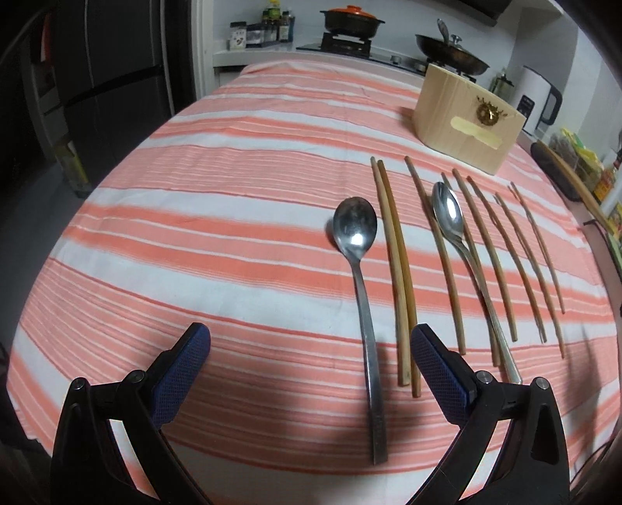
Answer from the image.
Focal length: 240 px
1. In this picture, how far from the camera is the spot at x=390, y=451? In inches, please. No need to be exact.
4 in
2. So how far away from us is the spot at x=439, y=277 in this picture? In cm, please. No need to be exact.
17 cm
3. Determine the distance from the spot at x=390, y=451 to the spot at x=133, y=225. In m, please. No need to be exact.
0.25 m
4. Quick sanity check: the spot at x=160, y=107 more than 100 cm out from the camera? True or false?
False
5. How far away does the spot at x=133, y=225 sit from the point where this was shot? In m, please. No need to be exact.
0.17 m
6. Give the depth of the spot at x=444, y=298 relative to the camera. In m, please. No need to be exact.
0.16 m
